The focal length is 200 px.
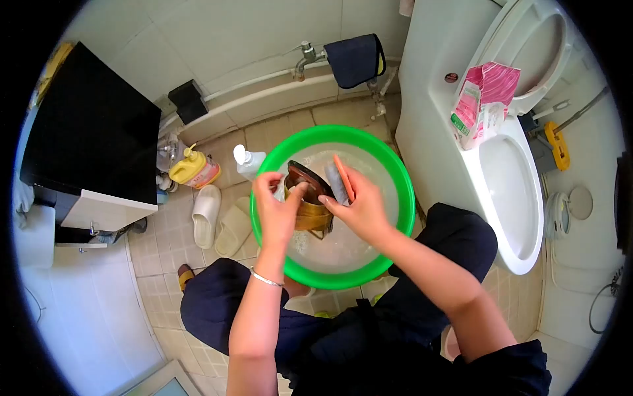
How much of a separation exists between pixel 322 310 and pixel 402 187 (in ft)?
1.763

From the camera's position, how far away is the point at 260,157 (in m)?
0.539

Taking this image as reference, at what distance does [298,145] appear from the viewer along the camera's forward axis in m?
0.445

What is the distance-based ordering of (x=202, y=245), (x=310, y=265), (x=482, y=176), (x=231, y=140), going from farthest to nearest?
(x=231, y=140) > (x=202, y=245) > (x=310, y=265) > (x=482, y=176)

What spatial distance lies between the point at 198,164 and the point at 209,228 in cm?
26.4

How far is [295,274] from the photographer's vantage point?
421 millimetres

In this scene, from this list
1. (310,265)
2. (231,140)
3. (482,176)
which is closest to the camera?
(482,176)

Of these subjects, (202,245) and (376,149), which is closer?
(376,149)

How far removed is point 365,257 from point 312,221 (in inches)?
10.08

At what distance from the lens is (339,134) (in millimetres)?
440

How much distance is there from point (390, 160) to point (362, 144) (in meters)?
0.076

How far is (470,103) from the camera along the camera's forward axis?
290mm

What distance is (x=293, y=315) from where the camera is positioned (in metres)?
0.444

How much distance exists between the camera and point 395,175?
18.12 inches

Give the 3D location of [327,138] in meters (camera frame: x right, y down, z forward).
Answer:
(0.011, -0.146, 0.442)

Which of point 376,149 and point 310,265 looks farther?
point 310,265

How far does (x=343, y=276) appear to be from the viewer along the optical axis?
0.425 meters

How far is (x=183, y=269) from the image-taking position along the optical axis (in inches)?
27.39

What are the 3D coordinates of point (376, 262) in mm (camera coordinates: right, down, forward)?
(119, 132, 426)

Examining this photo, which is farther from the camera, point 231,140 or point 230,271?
point 231,140

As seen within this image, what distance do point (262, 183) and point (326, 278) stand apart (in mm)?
249

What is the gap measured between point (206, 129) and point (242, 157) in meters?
0.443

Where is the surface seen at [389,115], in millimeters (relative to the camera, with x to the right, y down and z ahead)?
(274, -360, 744)
